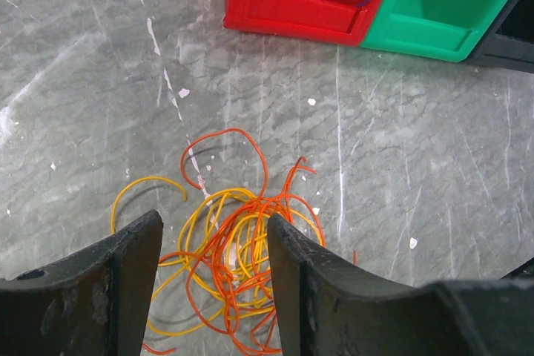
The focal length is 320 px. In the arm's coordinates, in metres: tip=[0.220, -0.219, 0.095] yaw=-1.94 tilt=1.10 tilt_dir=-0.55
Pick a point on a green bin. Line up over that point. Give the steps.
Green bin: pixel (434, 29)
Going straight down, the gripper lands at: (178, 225)
Gap right in the image ≈ 0.207 m
Gap up in the image ≈ 0.174 m
Image right, in the arm's axes = (cos(yaw), sin(yaw)) = (cos(-1.94), sin(-1.94)) = (-0.361, -0.933)
Image up, in the arm's axes = (-sin(yaw), cos(yaw)) = (0.933, -0.361)
Move = gap right · image right + gap up · image up = 0.207 · (-0.361, -0.933) + 0.174 · (0.933, -0.361) = (0.088, -0.256) m
Goal = tip + move = (0.220, -0.219) + (0.088, -0.256) = (0.308, -0.475) m
Length of the move = √(0.088² + (-0.256)²) = 0.271 m
Lined up already (within 0.02 m)? 0.271 ≥ 0.02, so no
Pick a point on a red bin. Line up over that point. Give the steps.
Red bin: pixel (333, 21)
Going straight down, the gripper lands at: (178, 225)
Gap right in the image ≈ 0.108 m
Gap up in the image ≈ 0.160 m
Image right, in the arm's axes = (cos(yaw), sin(yaw)) = (cos(-1.94), sin(-1.94)) = (-0.361, -0.933)
Image up, in the arm's axes = (-sin(yaw), cos(yaw)) = (0.933, -0.361)
Move = gap right · image right + gap up · image up = 0.108 · (-0.361, -0.933) + 0.160 · (0.933, -0.361) = (0.110, -0.159) m
Goal = tip + move = (0.220, -0.219) + (0.110, -0.159) = (0.330, -0.378) m
Length of the move = √(0.110² + (-0.159)²) = 0.193 m
Lined up already (within 0.02 m)? 0.193 ≥ 0.02, so no
